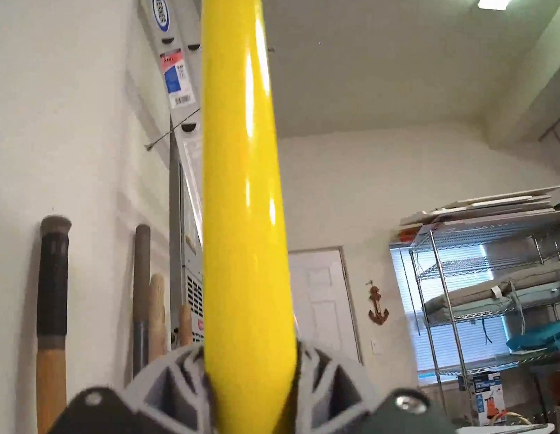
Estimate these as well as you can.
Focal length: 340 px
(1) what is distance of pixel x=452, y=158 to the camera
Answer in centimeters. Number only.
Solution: 326.8
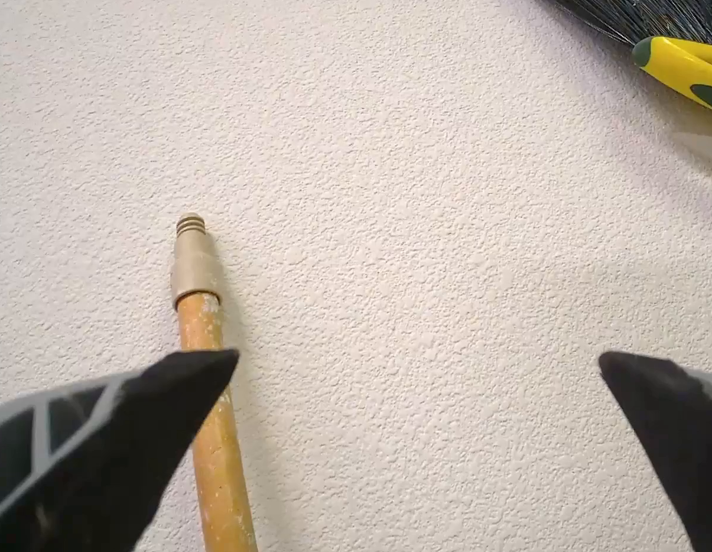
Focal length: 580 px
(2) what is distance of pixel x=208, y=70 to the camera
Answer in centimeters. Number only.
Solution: 47.0
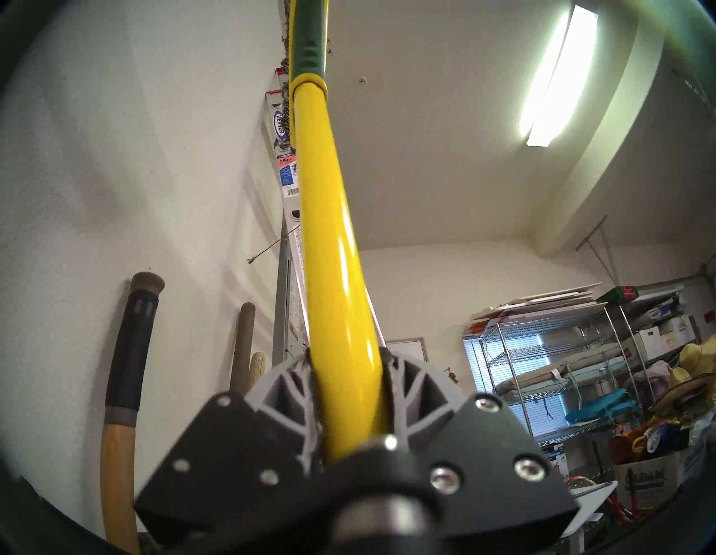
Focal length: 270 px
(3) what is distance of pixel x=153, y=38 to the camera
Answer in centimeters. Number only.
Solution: 32.0
